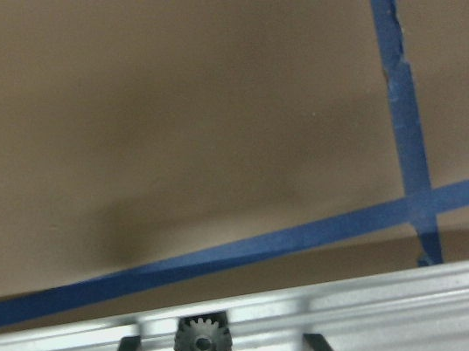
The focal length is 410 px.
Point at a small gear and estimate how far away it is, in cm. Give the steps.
Position in the image: (203, 338)
Edges: (174, 345), (231, 345)
Size in pixels = 231 - 174 = 57 px
Real size ≈ 2.1 cm
Depth = focal length · real size / size in pixels = 410 · 2.1 / 57 = 15.1 cm
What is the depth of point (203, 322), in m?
0.147
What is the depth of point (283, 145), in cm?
15.0
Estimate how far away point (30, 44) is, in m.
0.145
